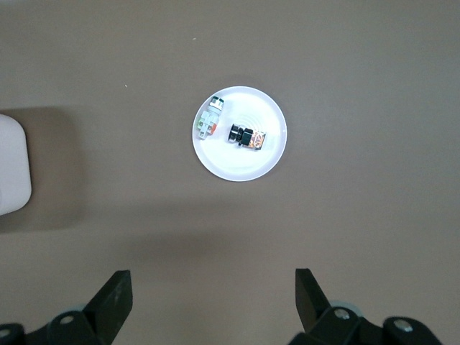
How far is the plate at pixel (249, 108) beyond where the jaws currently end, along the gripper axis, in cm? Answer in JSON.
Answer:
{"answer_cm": 40.4}
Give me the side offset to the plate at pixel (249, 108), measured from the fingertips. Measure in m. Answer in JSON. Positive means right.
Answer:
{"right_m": 0.050}
